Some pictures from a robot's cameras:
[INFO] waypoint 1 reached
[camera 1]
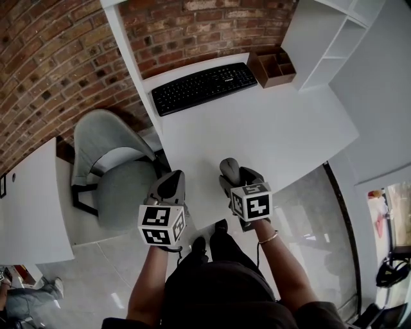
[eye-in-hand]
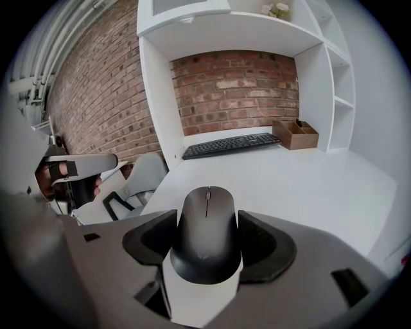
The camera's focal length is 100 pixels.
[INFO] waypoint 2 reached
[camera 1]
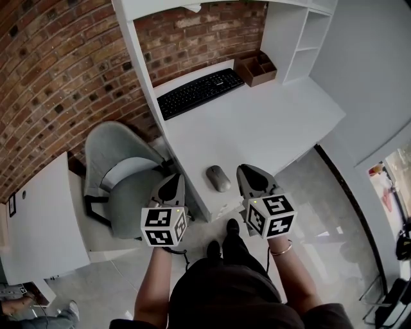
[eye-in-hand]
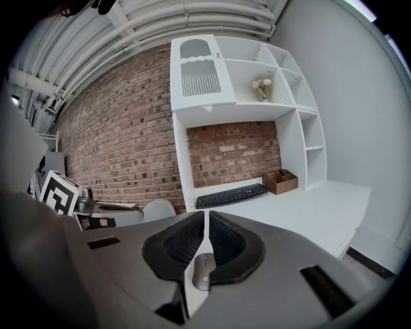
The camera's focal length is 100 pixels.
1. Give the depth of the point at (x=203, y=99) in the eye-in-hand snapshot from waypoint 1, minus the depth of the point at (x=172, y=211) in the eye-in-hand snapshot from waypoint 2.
-11 centimetres
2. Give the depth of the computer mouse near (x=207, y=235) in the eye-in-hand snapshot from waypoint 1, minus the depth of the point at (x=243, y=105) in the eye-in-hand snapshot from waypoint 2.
-35 centimetres
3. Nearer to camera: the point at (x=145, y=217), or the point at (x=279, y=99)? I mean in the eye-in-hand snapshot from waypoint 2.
The point at (x=279, y=99)
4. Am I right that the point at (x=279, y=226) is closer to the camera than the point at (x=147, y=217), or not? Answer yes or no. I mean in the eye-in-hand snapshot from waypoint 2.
Yes
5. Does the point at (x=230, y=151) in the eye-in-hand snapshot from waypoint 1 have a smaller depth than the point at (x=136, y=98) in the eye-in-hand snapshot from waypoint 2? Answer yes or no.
Yes
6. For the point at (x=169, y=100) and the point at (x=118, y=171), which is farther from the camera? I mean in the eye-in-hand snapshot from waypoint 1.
The point at (x=118, y=171)
